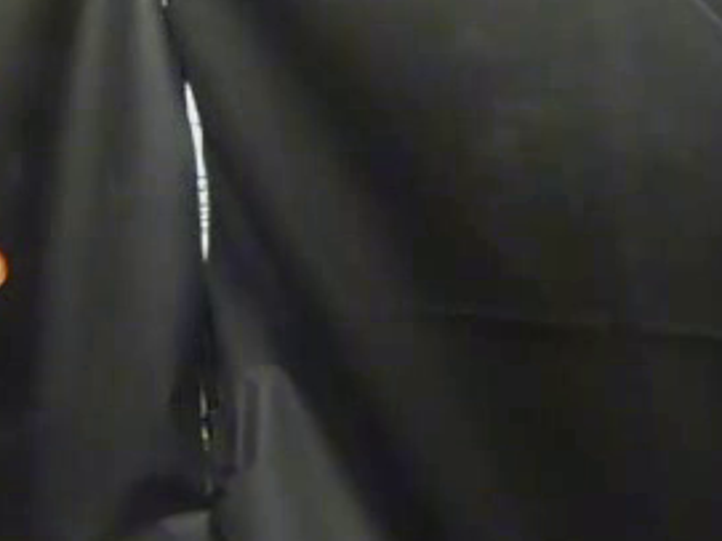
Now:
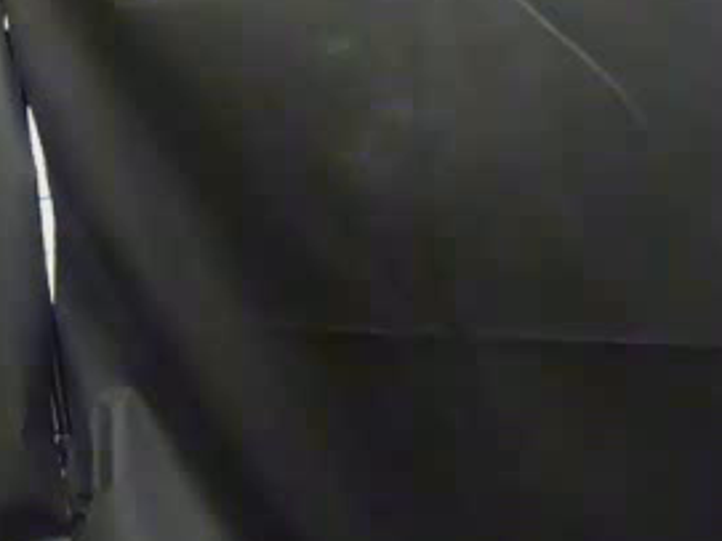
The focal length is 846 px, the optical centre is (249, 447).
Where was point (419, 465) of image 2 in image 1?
[575, 455]
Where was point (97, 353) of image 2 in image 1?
[247, 330]
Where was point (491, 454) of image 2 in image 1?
[648, 448]
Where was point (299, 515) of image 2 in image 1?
[448, 501]
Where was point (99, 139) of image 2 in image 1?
[260, 119]
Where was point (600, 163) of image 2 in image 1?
out of view
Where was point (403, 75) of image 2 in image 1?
[578, 68]
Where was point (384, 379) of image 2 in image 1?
[547, 368]
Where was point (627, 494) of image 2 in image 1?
out of view
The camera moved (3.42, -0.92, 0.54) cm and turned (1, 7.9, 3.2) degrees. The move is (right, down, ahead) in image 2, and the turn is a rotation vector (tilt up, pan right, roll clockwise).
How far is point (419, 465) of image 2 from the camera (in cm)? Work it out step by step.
Same point in image 1: (575, 455)
Lens distortion: too large to triangulate
Estimated depth: about 66.0 cm
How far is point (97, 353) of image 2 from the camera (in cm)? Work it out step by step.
Same point in image 1: (247, 330)
Lens distortion: too large to triangulate
Estimated depth: about 94.3 cm
